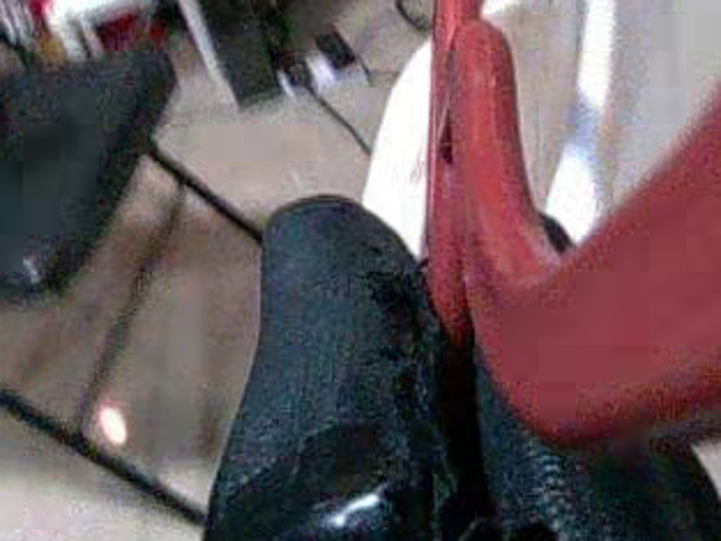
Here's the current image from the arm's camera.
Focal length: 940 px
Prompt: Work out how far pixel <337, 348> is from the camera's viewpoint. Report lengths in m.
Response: 0.069 m

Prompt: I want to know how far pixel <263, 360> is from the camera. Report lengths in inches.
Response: 2.9 in

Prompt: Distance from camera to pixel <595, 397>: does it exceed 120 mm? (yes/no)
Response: no

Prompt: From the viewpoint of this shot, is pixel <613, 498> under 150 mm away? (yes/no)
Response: yes

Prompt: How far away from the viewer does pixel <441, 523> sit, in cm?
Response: 6.6 cm

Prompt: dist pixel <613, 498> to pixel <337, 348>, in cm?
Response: 2.1 cm

